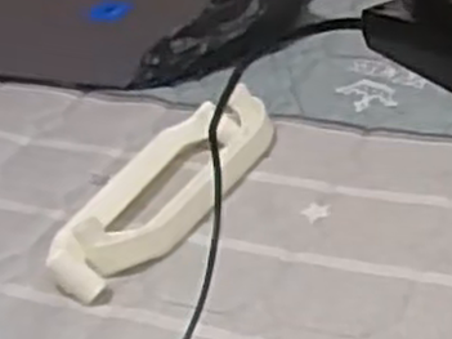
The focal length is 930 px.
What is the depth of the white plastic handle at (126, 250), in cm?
89.8
